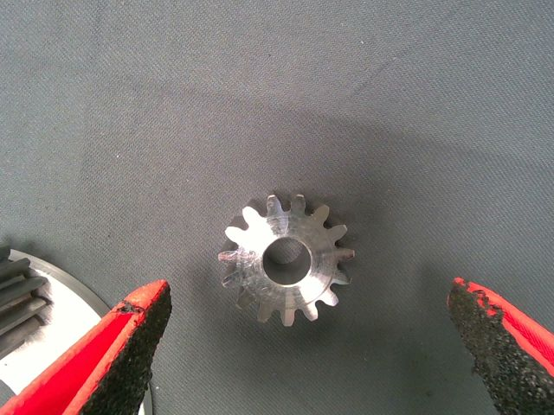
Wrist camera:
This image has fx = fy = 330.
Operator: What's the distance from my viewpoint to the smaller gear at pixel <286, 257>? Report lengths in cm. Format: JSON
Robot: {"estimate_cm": 12.6}
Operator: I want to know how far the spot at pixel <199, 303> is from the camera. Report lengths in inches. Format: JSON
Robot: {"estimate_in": 5.2}
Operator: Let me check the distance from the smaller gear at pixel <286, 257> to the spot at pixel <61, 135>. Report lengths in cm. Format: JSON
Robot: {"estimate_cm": 9.4}
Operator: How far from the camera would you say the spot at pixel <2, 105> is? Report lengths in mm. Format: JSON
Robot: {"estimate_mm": 119}
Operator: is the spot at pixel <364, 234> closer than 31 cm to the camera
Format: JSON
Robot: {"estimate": true}
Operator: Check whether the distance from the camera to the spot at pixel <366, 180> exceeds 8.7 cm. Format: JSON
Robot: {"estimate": true}
